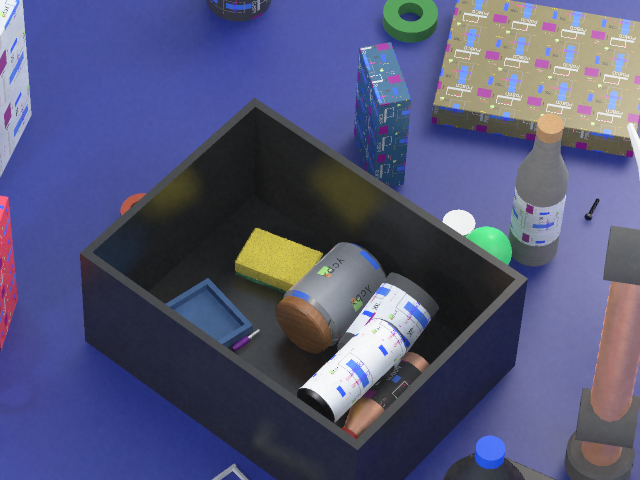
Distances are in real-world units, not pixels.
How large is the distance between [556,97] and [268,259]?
1.419ft

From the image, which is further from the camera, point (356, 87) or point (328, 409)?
point (356, 87)

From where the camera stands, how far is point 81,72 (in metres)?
3.58

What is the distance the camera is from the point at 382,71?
11.108 feet

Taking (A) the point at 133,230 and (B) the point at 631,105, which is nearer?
(A) the point at 133,230

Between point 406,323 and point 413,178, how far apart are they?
0.32 meters

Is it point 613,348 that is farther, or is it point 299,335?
point 299,335

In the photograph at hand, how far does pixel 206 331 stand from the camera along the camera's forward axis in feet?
10.97

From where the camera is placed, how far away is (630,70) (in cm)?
356.4

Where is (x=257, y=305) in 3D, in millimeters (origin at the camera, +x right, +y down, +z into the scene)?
(-73, 77, 3371)

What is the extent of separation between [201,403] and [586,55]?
71.0 cm

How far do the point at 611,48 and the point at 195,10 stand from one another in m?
0.53

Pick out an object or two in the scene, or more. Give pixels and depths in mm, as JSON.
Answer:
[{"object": "box", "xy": [382, 114], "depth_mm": 3371}, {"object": "jar", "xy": [329, 297], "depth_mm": 3283}]

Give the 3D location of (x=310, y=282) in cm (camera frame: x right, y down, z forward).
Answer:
(-1.1, 4.9, 329.5)

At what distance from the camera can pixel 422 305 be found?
3235 millimetres

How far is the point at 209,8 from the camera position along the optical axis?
365.4cm

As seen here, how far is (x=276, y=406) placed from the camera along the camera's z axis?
311.6 cm

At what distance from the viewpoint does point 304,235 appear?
11.271ft
